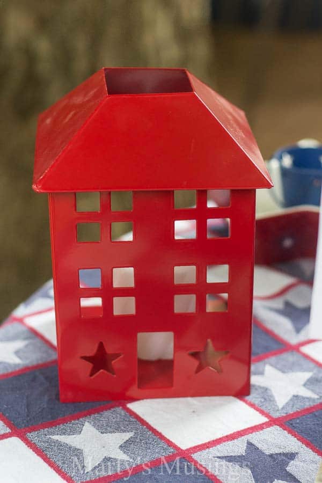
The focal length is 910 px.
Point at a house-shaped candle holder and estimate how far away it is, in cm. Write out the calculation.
Pixel: (167, 242)
Opposite edges: (140, 68), (159, 395)
Apparent span = √((159 - 140)² + (395 - 68)²) = 328 px
Real span ≈ 24.3 cm
Distance from the camera = focal length · real span / apparent span = 910 · 24.3 / 328 = 67.4 cm
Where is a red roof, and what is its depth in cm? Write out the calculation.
Pixel: (145, 137)
Opposite edges: (37, 133), (255, 141)
Apparent span = √((255 - 37)² + (141 - 133)²) = 218 px
Real span ≈ 15.3 cm
Distance from the camera = focal length · real span / apparent span = 910 · 15.3 / 218 = 63.9 cm
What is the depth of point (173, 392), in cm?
70.6
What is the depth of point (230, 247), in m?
0.671
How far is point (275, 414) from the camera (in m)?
0.689
